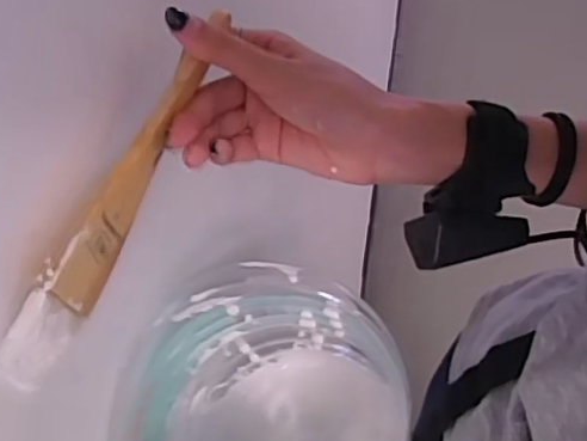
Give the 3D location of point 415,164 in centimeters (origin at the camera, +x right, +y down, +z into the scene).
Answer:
(6.6, -3.0, 37.5)

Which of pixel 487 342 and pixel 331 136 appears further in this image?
pixel 487 342

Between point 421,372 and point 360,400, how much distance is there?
7.76 inches

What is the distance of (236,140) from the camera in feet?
1.28

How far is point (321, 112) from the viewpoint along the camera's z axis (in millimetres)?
353

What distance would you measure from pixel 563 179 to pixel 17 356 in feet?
0.95

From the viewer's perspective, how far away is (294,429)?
54.5 centimetres

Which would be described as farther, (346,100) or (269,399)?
(269,399)

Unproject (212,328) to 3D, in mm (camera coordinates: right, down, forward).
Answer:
(-48, 67, 453)

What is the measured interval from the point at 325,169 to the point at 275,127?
38mm

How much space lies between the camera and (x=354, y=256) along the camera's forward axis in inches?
28.96

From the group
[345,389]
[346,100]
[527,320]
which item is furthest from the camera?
[345,389]

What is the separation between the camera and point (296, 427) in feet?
1.78

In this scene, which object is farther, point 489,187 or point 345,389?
point 345,389

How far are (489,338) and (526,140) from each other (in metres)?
0.18

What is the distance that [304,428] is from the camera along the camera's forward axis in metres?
0.54

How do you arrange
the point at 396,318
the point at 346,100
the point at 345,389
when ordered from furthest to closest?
the point at 396,318 > the point at 345,389 > the point at 346,100

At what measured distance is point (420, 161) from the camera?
0.38 metres

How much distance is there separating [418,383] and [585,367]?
1.232ft

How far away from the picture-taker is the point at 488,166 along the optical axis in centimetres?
38.4

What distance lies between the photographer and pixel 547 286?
1.595ft

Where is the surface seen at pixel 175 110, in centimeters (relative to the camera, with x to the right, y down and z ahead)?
(-5.6, -5.4, 35.9)

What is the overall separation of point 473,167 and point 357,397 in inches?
9.58
